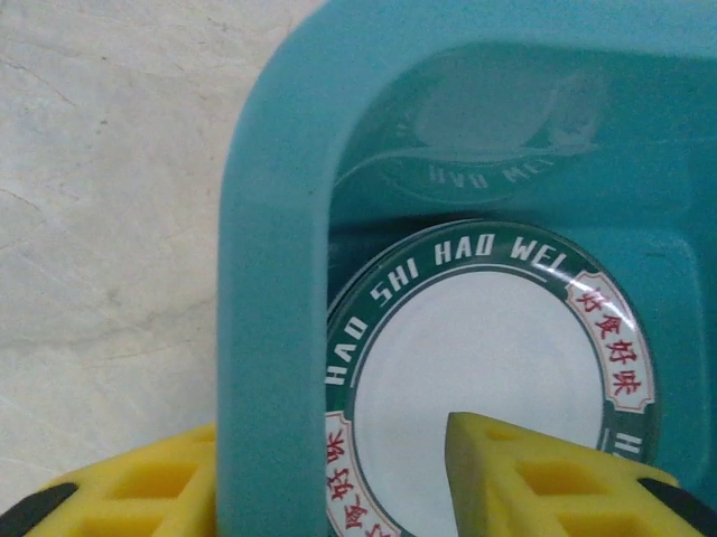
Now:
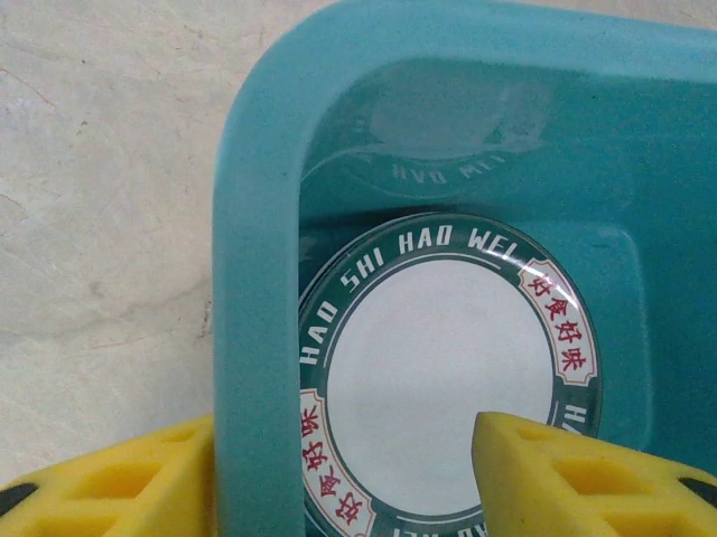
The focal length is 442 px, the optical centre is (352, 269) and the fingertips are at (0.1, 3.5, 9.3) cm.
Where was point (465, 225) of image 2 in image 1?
[508, 234]
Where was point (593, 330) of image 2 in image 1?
[649, 350]
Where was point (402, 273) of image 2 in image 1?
[438, 286]
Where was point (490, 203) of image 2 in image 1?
[534, 209]
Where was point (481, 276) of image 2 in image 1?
[524, 290]
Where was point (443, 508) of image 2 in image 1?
out of view
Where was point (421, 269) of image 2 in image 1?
[459, 281]
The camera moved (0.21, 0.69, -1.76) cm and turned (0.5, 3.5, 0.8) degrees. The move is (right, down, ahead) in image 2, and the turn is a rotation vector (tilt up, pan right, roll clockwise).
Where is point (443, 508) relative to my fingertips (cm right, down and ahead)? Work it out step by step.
In image 1: out of view, so can't triangulate
Estimated depth: about 22.5 cm
Right of the camera = (x - centre x) * depth / focal length = (443 - 352) * 22.5 / 442 = 4.6 cm
Down from the camera = (y - centre y) * depth / focal length = (508 - 269) * 22.5 / 442 = 12.2 cm
From the fingertips = (right, down, depth) - fingertips = (4.6, 12.2, 22.5) - (0.1, 3.5, 9.3) = (4.5, 8.7, 13.2) cm
Would closing now pinch that exact spot? no
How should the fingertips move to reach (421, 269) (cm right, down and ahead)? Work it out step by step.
In image 1: (459, 281)
Lens distortion: small
Corrected for the turn = (459, 281) rotated by (-0.5, -3.5, -0.8) degrees = (431, 283)
Disparity in y = 283 - 269 = 14 px
Pixels from centre = 283 - 269 = 14 px
Depth = (focal length * move down - pixels from centre * move ahead) / disparity = (442 * 0.69 - 14 * (-1.76)) / 14 = (304.98 - (-24.64)) / 14 = 329.62 / 14 = 23.5 cm
Right of the camera = (x - centre x) * depth / focal length = (421 - 352) * 23.5 / 442 = 3.7 cm
Down from the camera = (y - centre y) * depth / focal length = (269 - 269) * 23.5 / 442 = 0.0 cm
From the fingertips = (right, down, depth) - fingertips = (3.7, 0.0, 23.5) - (0.1, 3.5, 9.3) = (3.6, -3.5, 14.2) cm
Would closing now pinch that exact spot? no
